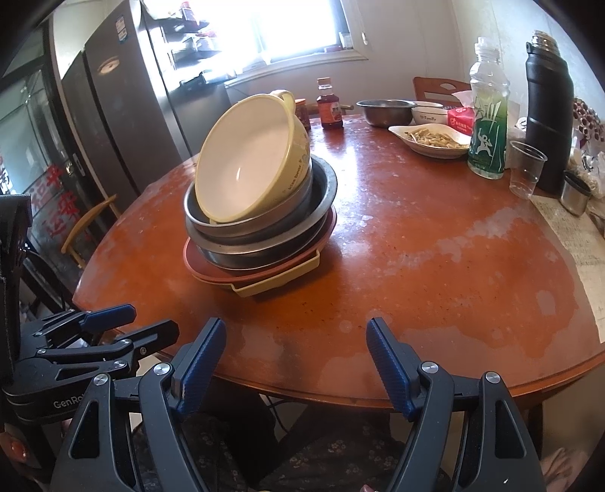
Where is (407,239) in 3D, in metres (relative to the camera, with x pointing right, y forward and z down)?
(0.107, 0.213, -0.019)

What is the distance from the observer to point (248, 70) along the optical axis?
111.3 centimetres

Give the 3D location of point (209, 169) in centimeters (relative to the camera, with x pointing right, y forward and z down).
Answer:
(-8.5, 19.9, -8.5)

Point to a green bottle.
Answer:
(487,125)

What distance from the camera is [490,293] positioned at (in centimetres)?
14.7

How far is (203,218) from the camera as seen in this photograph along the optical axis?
0.191 meters

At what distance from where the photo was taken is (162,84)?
71.7cm

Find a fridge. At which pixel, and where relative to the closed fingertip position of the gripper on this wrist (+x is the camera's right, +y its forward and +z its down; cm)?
(124, 112), offset (-89.9, 63.6, -78.6)

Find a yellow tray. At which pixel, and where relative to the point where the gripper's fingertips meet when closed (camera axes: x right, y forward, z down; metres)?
[279, 282], offset (-0.016, 0.053, -0.018)

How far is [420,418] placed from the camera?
5.1 cm

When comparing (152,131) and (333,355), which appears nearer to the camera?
(333,355)

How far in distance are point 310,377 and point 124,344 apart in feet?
0.393

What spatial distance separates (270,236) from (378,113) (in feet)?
1.689

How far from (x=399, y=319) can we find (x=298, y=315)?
0.078 meters

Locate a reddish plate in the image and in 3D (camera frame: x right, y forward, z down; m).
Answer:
(203, 265), at (-0.087, 0.200, 0.006)

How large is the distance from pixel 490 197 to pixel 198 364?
363 millimetres

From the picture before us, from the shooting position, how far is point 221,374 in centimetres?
15.5

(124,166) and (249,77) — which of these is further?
(249,77)

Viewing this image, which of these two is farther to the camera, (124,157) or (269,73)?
(269,73)

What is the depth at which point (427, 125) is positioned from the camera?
0.398 m

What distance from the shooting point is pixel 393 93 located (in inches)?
41.54
